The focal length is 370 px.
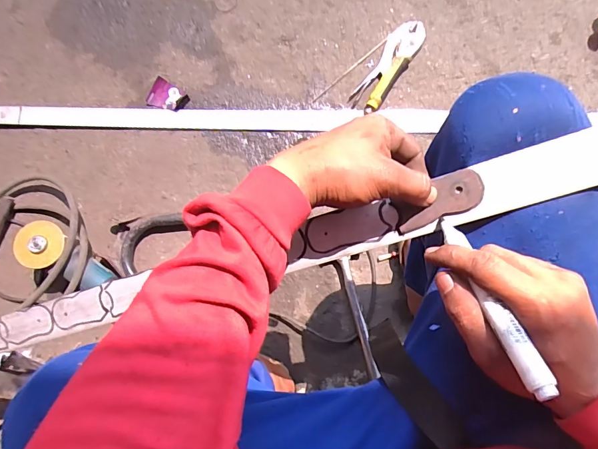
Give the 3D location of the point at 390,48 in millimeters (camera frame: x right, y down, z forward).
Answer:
(176, -338, 719)

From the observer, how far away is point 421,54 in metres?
0.727

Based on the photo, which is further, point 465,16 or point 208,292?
point 465,16

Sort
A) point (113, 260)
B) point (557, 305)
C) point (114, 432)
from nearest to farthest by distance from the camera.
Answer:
point (114, 432) → point (557, 305) → point (113, 260)

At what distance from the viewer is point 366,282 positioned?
2.288 feet

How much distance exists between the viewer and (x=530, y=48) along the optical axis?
72.5cm

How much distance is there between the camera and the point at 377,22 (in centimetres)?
73.7

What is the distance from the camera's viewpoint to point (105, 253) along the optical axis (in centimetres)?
69.9

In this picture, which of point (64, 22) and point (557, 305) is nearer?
point (557, 305)

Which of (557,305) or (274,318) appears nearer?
(557,305)

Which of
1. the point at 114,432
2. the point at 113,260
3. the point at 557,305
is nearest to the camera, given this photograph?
the point at 114,432

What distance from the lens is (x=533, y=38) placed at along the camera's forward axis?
0.725m

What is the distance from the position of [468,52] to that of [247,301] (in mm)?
724

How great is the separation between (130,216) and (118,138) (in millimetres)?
153

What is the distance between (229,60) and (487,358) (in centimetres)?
68.8

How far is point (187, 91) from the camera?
0.726 m

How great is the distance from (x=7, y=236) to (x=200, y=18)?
0.559 meters

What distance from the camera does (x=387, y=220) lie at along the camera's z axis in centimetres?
29.8

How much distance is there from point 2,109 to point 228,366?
29.84 inches

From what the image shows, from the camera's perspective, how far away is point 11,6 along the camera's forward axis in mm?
719

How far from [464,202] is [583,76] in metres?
0.660

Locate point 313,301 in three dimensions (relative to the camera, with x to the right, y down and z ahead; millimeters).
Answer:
(28, 145, 698)

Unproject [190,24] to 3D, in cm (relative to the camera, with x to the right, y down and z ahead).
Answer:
(-21.4, -39.3, 73.1)
